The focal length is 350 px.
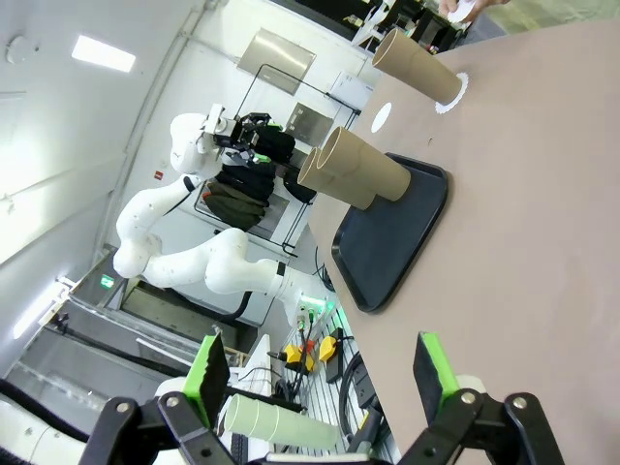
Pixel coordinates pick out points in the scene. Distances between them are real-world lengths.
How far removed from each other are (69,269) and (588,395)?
14.664ft

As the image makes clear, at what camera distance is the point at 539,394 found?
233mm

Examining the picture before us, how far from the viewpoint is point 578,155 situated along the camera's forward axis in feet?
0.922

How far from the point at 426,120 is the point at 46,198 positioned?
313.1cm

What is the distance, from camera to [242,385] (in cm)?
123.3

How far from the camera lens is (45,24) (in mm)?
1450

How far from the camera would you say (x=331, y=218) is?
961mm

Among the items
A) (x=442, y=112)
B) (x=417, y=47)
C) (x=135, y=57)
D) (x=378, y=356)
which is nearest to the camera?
(x=378, y=356)

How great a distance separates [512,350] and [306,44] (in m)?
4.374

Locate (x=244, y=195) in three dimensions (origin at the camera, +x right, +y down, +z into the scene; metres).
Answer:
(-0.798, -0.590, 4.158)

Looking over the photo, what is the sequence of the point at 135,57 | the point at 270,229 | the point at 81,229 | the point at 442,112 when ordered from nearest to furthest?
the point at 442,112
the point at 135,57
the point at 81,229
the point at 270,229

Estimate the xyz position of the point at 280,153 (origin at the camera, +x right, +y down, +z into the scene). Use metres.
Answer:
(-0.357, -1.070, 4.045)

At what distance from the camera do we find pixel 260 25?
12.034 ft

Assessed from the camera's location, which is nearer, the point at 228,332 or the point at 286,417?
the point at 286,417

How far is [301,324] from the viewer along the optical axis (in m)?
1.073

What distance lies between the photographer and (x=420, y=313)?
44.0 cm

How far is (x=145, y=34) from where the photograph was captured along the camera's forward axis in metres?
2.776

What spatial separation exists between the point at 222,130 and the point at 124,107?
3145 mm

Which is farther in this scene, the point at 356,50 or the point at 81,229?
the point at 356,50

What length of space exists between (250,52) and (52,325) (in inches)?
159.37

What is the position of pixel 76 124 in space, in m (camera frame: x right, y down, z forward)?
(-2.051, -1.045, 2.456)

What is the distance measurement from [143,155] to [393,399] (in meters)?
4.427

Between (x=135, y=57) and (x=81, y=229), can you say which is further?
(x=81, y=229)
